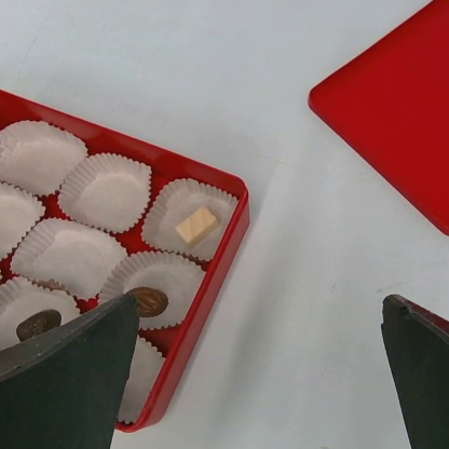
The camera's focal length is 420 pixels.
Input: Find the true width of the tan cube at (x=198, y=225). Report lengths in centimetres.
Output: around 2.2 cm
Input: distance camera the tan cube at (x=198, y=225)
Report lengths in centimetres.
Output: around 36.2 cm
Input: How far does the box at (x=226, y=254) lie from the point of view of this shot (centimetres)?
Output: around 32.9 cm
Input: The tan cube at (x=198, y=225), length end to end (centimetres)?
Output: around 3.2 cm
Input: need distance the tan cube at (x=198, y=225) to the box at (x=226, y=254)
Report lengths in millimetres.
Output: around 49 mm
